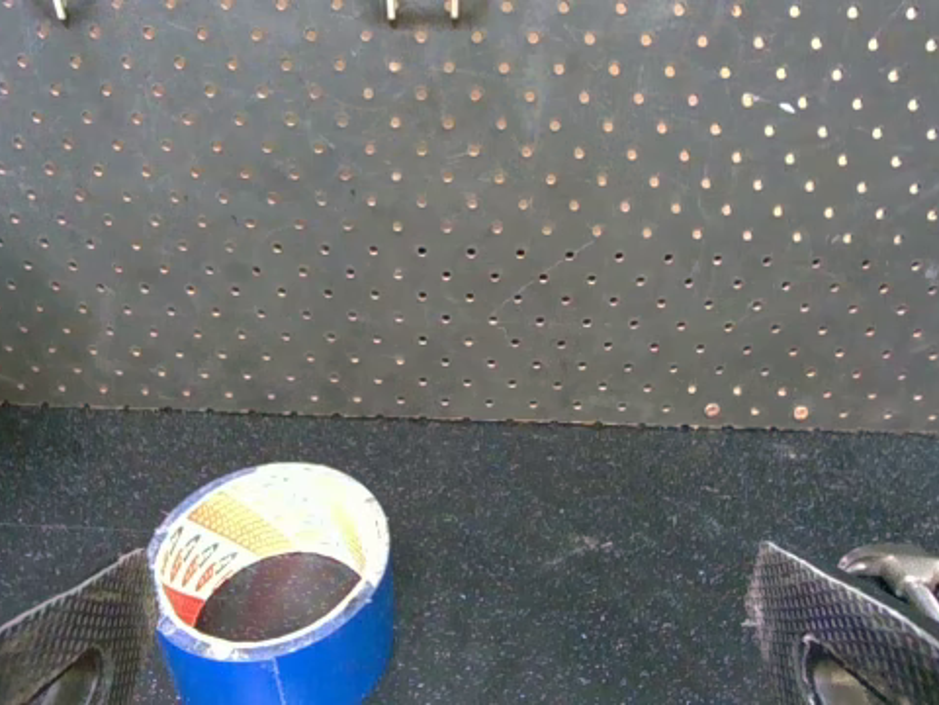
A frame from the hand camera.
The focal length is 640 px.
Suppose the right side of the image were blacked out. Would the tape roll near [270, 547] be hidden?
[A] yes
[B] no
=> [B]
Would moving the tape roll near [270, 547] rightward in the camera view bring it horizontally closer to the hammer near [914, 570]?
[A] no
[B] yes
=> [B]
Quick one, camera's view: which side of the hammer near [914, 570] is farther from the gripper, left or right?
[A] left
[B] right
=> [B]
